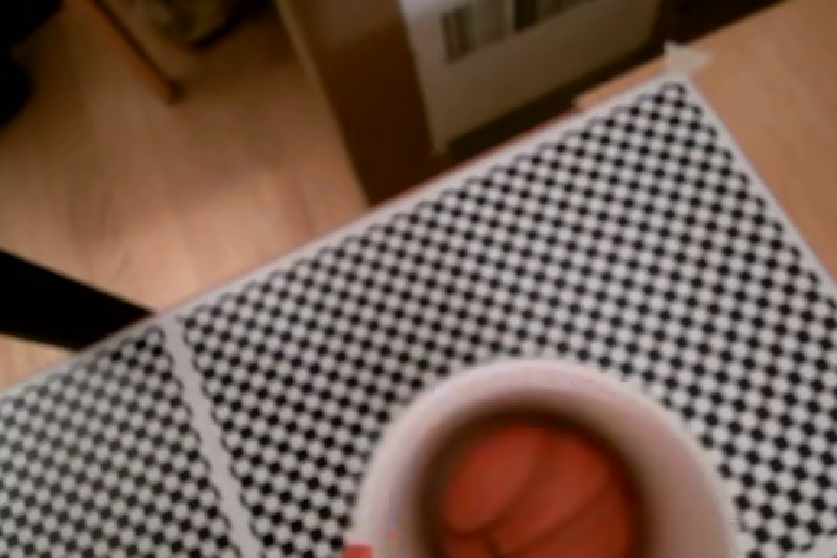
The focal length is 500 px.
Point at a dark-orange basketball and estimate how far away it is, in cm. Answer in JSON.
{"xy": [538, 522], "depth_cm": 16.6}
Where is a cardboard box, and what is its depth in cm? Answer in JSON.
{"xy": [522, 22], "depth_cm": 34.9}
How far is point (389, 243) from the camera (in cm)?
23.7
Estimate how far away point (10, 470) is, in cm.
22.9
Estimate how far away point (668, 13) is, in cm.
40.7
